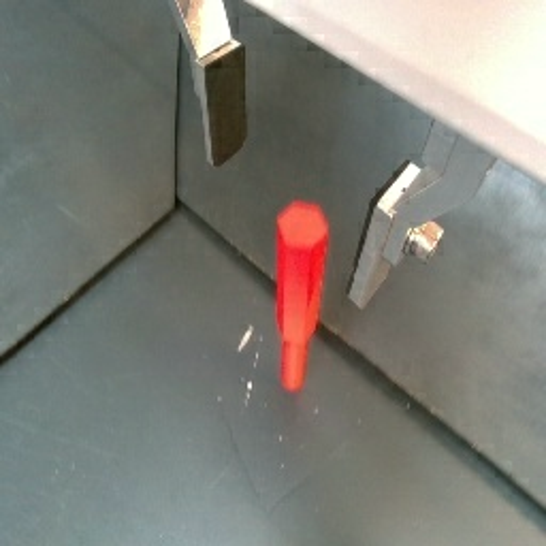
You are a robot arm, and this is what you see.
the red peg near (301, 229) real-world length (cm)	9.5
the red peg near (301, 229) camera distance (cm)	14.5
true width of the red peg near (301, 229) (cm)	1.9
